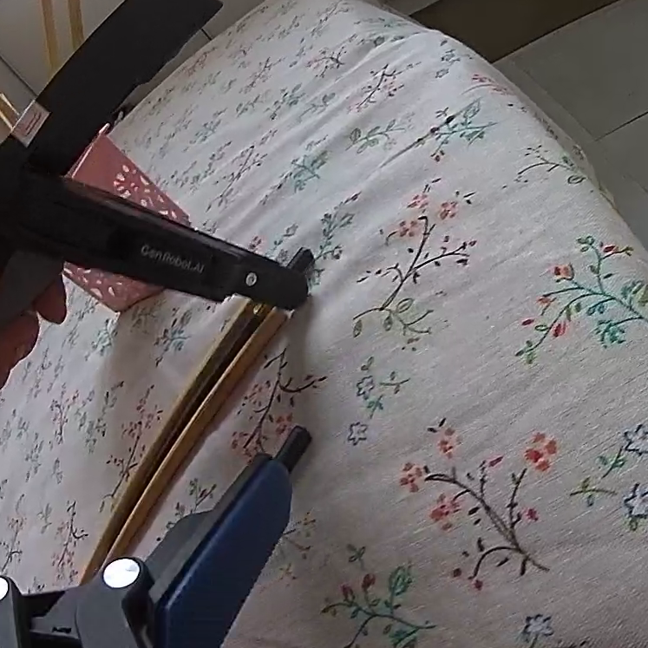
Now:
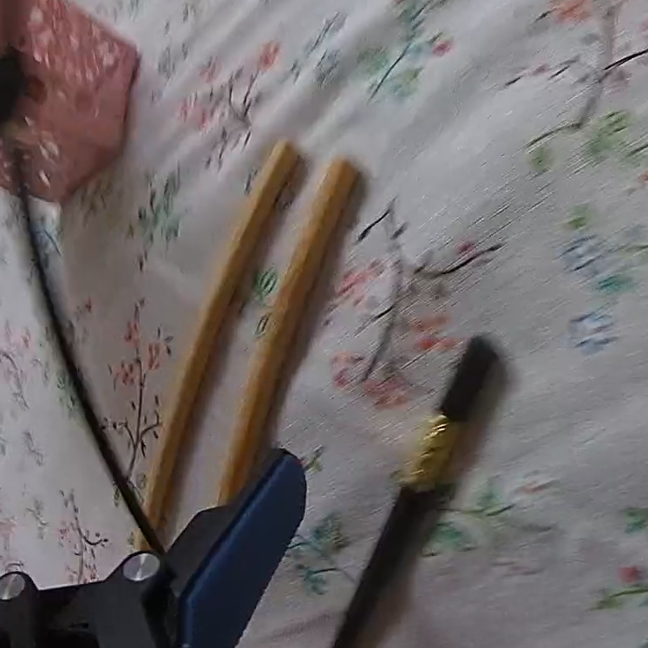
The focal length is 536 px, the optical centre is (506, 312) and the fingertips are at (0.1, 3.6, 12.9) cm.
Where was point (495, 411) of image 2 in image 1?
[303, 471]
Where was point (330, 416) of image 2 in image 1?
[224, 465]
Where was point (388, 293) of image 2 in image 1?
[268, 399]
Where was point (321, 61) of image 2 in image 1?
[279, 255]
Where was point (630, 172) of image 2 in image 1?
[401, 338]
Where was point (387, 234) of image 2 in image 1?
[278, 365]
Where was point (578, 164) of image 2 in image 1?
[375, 331]
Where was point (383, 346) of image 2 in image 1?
[258, 428]
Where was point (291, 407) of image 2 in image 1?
[205, 457]
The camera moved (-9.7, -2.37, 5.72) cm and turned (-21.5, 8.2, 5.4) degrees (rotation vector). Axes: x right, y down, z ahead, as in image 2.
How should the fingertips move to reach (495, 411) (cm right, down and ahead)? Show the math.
Same point in image 1: (303, 471)
Lens distortion: too large to triangulate
Estimated depth ~ 12.3 cm
Right of the camera = (x - centre x) * depth / focal length = (495 - 506) * 12.3 / 536 = -0.3 cm
Down from the camera = (y - centre y) * depth / focal length = (411 - 312) * 12.3 / 536 = 2.3 cm
Offset = (right, down, depth) - fingertips = (-0.3, 2.3, 12.3) - (0.1, 3.6, 12.9) = (-0.4, -1.3, -0.6) cm
Would closing now pinch that exact spot? maybe
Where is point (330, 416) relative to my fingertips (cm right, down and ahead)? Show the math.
Same point in image 1: (224, 465)
Lens distortion: too large to triangulate
Estimated depth ~ 13.4 cm
Right of the camera ~ -4.6 cm
Down from the camera ~ 2.7 cm
Offset = (right, down, depth) - fingertips = (-4.6, 2.7, 13.4) - (0.1, 3.6, 12.9) = (-4.7, -0.9, 0.5) cm
Would closing now pinch that exact spot? maybe
